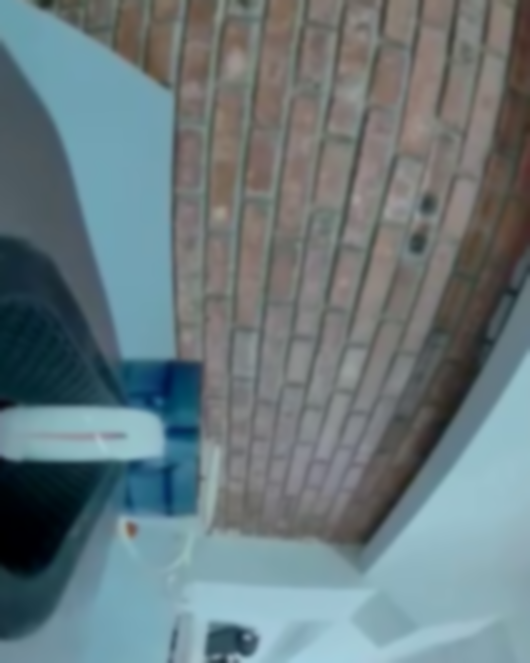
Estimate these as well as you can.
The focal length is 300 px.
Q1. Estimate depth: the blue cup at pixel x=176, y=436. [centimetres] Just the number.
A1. 12

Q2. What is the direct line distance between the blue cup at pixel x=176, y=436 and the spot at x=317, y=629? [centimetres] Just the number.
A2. 210

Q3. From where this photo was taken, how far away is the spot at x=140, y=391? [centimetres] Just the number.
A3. 12

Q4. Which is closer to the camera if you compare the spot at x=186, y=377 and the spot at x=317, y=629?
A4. spot at x=186, y=377

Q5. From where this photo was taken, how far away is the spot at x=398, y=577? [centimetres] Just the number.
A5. 83

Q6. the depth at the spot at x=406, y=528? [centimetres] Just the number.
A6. 69

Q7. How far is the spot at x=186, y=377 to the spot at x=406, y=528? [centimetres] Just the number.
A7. 88

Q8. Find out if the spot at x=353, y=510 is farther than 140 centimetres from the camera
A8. no

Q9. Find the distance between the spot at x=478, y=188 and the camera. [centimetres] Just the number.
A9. 48

